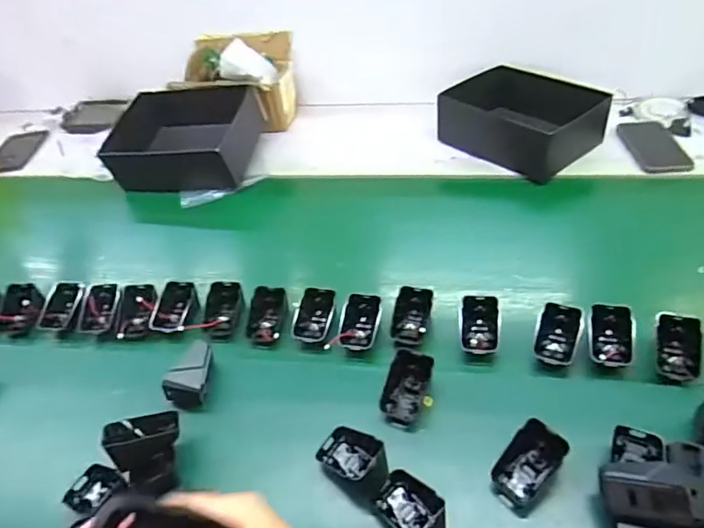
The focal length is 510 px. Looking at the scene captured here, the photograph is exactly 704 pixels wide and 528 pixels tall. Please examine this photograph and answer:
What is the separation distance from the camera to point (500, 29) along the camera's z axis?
1.389m

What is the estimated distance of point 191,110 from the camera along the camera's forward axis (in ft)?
3.395

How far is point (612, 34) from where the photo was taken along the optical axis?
1176mm

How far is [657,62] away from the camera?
3.613 feet

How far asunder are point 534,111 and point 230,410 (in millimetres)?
705

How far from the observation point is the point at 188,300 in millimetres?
679

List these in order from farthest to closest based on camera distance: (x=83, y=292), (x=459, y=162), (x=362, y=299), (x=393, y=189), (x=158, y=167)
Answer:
1. (x=393, y=189)
2. (x=158, y=167)
3. (x=459, y=162)
4. (x=83, y=292)
5. (x=362, y=299)

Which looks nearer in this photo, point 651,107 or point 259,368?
point 259,368

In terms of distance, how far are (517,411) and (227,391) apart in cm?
35.8

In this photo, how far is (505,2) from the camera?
1.349 metres

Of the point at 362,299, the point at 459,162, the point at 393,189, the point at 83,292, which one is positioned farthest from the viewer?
the point at 393,189

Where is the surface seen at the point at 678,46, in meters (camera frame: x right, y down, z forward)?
(0.696, -0.462, 1.059)

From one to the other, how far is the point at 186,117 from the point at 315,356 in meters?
0.640

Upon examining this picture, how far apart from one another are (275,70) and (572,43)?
0.756m

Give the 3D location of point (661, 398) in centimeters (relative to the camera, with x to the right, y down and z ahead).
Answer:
(32.0, 13.9, 51.4)

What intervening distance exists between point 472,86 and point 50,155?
88.6 cm

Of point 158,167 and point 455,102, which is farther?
point 158,167

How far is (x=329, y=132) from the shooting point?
1037mm

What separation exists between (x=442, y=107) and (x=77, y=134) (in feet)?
2.662

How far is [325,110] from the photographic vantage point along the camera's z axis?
45.62 inches

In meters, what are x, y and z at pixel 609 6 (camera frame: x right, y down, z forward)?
(0.598, -0.598, 1.161)

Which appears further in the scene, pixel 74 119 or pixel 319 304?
pixel 74 119

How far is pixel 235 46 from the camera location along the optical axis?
102.0 cm
